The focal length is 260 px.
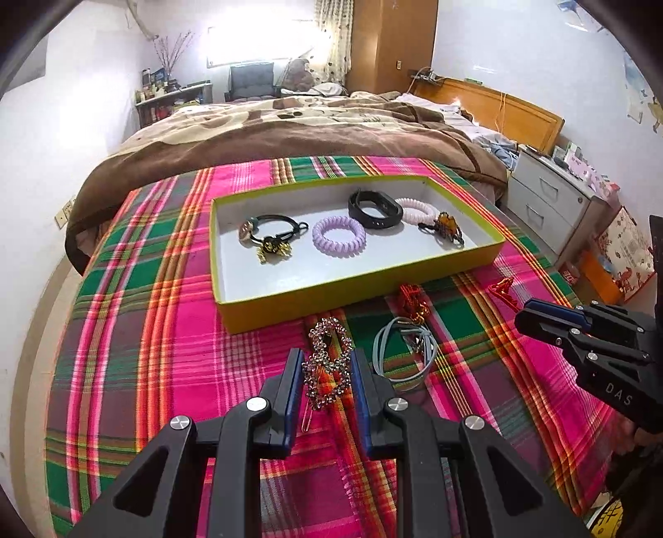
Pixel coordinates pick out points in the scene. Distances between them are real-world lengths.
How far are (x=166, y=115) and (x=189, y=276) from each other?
2.68m

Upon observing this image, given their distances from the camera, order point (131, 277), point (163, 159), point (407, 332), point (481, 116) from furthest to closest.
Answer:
point (481, 116) > point (163, 159) > point (131, 277) > point (407, 332)

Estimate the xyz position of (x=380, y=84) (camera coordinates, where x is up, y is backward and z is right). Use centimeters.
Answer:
(178.5, -164.7, 45.1)

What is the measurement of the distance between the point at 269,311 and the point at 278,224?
0.12 m

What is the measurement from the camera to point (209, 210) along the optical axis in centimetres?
27.9

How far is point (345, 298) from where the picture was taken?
0.601ft

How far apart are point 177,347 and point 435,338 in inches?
7.47

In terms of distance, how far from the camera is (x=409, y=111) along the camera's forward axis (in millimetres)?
1106

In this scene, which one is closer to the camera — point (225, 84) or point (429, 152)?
point (429, 152)

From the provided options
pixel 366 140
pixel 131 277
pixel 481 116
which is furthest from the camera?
pixel 481 116

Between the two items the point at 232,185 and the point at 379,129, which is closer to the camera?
the point at 232,185

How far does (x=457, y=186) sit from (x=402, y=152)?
1.505 feet

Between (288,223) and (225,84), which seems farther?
(225,84)

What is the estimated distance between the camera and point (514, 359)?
0.16 metres

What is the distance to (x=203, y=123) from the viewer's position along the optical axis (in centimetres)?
70.9

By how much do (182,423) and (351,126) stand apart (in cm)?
102.7

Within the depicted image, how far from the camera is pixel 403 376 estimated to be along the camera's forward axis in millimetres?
157

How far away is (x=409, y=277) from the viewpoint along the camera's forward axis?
7.66 inches

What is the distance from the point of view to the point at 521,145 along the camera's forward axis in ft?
2.33

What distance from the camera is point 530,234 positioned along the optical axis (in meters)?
0.82

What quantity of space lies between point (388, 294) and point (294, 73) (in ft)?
9.18

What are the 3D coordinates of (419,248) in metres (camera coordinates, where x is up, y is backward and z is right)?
(0.042, -0.245, 0.092)

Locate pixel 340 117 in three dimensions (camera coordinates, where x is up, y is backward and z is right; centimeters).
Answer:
(74.4, -92.1, 5.4)
